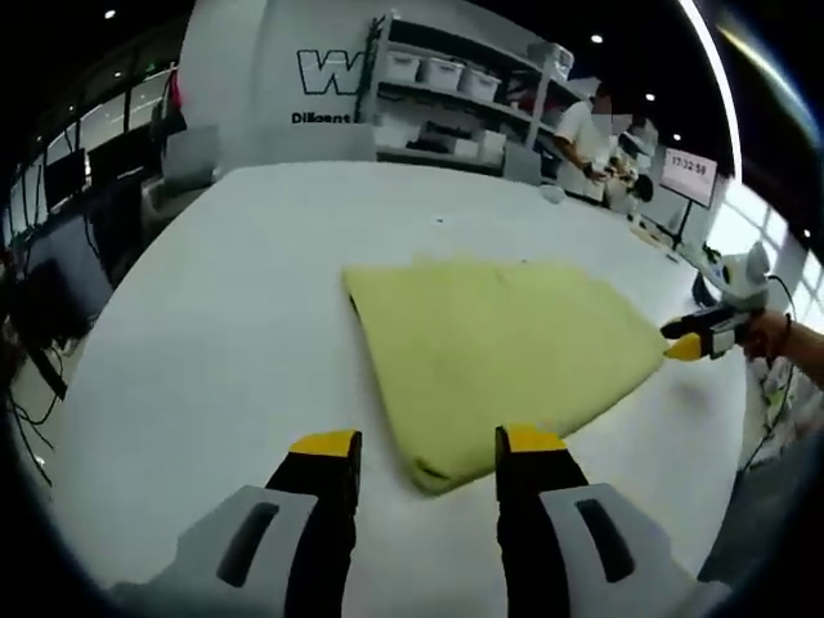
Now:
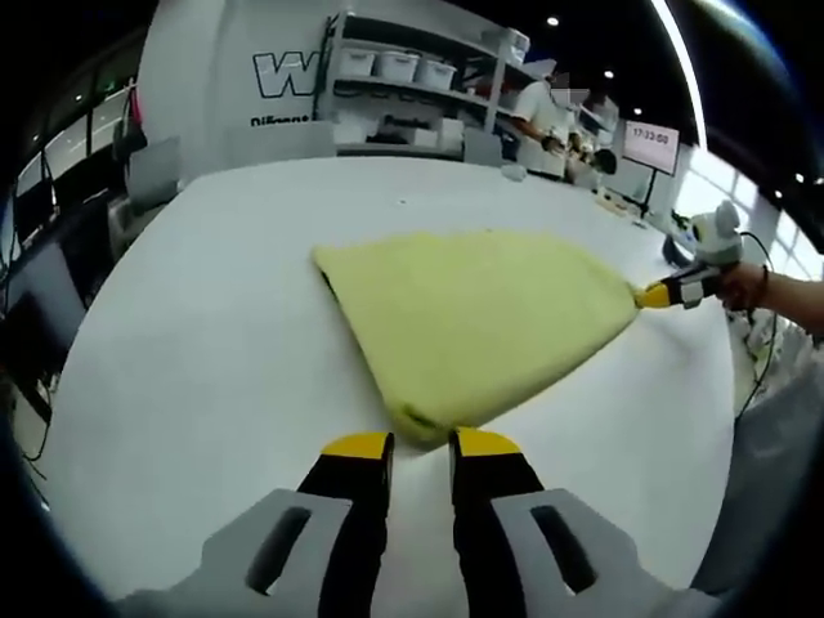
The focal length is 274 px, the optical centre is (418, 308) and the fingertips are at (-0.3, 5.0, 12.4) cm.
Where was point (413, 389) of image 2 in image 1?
[427, 437]
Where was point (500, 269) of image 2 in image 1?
[532, 309]
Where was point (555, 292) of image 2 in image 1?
[584, 338]
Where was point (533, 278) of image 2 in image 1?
[564, 321]
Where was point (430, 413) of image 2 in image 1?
[441, 465]
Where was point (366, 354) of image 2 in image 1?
[384, 396]
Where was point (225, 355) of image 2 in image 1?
[244, 370]
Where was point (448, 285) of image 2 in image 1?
[478, 324]
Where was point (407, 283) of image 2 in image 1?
[436, 318]
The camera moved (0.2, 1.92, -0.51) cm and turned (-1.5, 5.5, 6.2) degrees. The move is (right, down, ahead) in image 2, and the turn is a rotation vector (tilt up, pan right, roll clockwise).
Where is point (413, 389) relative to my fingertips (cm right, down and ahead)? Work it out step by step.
Match in image 1: (427, 437)
Lens distortion: too large to triangulate
Estimated depth ≈ 14.2 cm
Right of the camera = (x - centre x) · depth / focal length = (413 - 418) · 14.2 / 274 = -0.3 cm
Down from the camera = (y - centre y) · depth / focal length = (389 - 308) · 14.2 / 274 = 4.2 cm
Offset = (right, down, depth) - fingertips = (-0.3, 4.2, 14.2) - (-0.3, 5.0, 12.4) = (0.0, -0.8, 1.8) cm
Would closing now pinch that exact spot? no
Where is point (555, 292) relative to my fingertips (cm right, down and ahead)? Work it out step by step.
Match in image 1: (584, 338)
Lens distortion: too large to triangulate
Estimated depth ≈ 25.1 cm
Right of the camera ≈ 13.8 cm
Down from the camera ≈ -1.6 cm
Offset = (right, down, depth) - fingertips = (13.8, -1.6, 25.1) - (-0.3, 5.0, 12.4) = (14.1, -6.6, 12.7) cm
Would closing now pinch that exact spot? no
